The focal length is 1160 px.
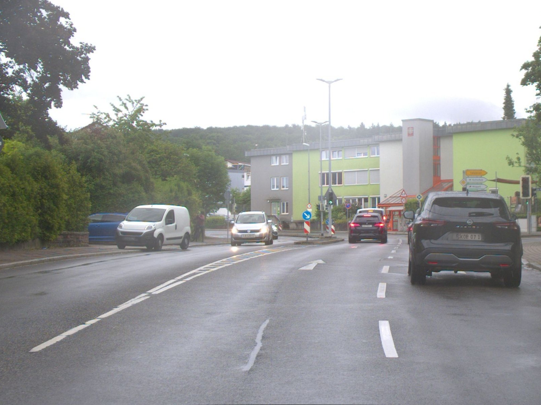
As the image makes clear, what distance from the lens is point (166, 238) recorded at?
4276 cm

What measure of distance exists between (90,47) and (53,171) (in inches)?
200

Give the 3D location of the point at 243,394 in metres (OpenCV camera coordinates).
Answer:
(-0.20, 1.41, 8.61)

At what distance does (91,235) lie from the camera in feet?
145

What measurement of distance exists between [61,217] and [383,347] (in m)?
28.8

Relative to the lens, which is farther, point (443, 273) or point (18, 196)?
point (18, 196)

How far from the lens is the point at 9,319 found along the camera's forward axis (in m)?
14.0

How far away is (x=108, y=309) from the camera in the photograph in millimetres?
14812

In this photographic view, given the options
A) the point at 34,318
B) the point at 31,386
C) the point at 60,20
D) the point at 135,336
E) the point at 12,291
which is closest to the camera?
the point at 31,386

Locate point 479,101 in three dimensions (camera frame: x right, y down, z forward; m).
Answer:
(13.38, -6.46, 73.98)

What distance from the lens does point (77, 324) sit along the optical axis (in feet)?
43.4

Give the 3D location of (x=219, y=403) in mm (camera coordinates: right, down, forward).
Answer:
(-359, 1417, 8197)

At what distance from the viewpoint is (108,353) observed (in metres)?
10.7

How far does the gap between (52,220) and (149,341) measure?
27998 mm

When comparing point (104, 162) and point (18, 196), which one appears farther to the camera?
point (104, 162)

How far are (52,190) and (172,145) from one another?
3696 cm

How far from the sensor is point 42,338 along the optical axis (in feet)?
38.8

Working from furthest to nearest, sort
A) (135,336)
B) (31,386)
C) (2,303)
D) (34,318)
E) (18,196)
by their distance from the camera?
(18,196)
(2,303)
(34,318)
(135,336)
(31,386)

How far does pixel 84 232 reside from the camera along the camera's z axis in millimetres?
42998

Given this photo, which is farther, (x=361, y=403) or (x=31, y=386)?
(x=31, y=386)

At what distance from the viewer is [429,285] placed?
18.5m

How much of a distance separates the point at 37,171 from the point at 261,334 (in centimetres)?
2609

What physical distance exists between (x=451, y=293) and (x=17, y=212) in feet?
63.4
